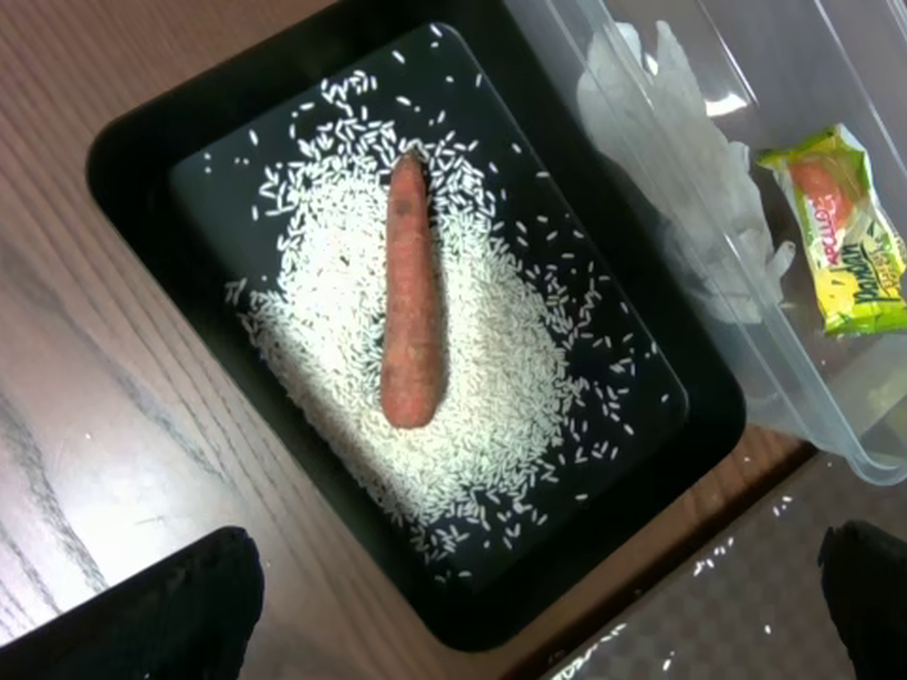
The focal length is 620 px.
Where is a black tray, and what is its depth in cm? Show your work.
Pixel: (178, 204)
Edges: (257, 48), (630, 533)
Span in pixels = √((630 - 257)² + (533 - 48)²) = 612 px
True span ≈ 27.0 cm
Distance from the camera = focal length × true span / span in pixels = 620 × 27.0 / 612 = 27.4 cm
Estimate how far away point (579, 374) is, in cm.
32.3
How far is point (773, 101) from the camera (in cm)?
33.1
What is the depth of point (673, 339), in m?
0.324
